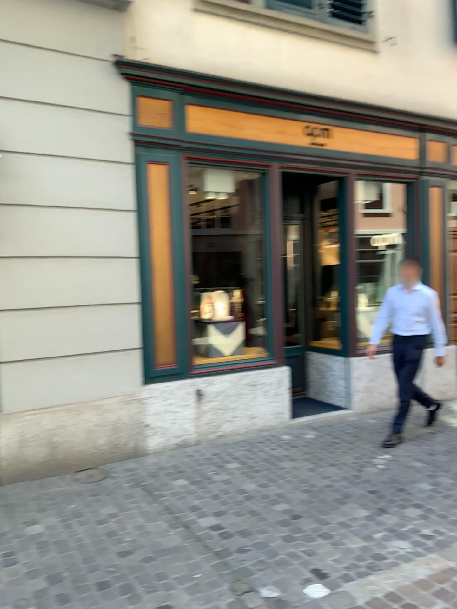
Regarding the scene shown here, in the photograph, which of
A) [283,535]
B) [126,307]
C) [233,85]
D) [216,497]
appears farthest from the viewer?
[233,85]

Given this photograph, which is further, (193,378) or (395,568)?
(193,378)

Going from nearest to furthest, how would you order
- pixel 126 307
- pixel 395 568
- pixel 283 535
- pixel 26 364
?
pixel 395 568 → pixel 283 535 → pixel 26 364 → pixel 126 307

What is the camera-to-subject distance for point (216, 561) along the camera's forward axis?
9.36 ft

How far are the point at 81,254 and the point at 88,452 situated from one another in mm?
1649

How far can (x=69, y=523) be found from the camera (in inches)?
130

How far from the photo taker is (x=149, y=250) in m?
4.57

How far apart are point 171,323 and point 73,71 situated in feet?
7.44

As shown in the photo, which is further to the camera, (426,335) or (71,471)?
(426,335)

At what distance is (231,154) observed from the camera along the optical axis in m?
4.93

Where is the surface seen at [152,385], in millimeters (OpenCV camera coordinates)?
(-697, 748, 4605)

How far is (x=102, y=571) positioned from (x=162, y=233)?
279 cm

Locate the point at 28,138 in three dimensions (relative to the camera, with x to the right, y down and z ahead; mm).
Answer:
(-1568, -1286, 3975)

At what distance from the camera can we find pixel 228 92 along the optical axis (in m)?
4.82

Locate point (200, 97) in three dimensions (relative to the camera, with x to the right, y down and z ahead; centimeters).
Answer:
(-27, -191, 474)

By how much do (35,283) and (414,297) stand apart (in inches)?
135

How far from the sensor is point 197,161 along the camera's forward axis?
192 inches

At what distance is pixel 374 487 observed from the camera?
380 cm

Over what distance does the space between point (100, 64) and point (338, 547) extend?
4.06m

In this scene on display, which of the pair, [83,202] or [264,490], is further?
[83,202]

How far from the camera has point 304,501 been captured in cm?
357

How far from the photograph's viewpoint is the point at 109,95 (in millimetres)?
4324

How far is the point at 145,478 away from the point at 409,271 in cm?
307
